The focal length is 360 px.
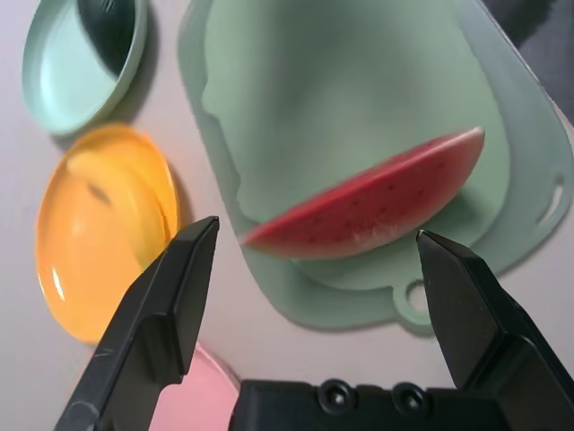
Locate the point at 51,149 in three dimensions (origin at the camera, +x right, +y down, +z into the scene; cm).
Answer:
(-27.9, -8.1, 41.6)

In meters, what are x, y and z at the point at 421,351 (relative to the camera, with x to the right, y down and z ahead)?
(0.082, 0.081, 0.214)

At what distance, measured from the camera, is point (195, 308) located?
98 mm

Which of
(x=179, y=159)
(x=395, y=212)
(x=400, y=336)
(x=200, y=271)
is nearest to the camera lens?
(x=200, y=271)

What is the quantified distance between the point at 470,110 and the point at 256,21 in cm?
19.2

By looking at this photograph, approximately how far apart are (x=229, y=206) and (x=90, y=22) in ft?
0.920

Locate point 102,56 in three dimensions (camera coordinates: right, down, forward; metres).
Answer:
(-0.198, -0.174, 0.378)

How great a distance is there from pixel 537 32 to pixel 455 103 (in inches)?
2.19

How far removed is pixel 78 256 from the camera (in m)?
0.369

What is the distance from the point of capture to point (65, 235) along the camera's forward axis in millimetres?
376

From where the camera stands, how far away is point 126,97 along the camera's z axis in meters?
0.373

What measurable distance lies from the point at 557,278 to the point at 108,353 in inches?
8.44

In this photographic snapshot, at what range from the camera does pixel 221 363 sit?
276 millimetres

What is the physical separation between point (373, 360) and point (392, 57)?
20.4 centimetres

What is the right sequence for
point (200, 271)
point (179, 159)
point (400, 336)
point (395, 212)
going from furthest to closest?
point (179, 159)
point (400, 336)
point (395, 212)
point (200, 271)

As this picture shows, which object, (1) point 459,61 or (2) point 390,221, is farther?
(1) point 459,61

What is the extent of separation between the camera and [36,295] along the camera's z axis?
0.404m

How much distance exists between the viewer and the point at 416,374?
0.215 metres

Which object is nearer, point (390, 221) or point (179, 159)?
point (390, 221)

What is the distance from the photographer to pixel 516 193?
0.200 metres

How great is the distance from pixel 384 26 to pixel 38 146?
1.372 feet

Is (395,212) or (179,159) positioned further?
(179,159)

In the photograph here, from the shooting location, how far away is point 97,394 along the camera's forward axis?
6.3 centimetres
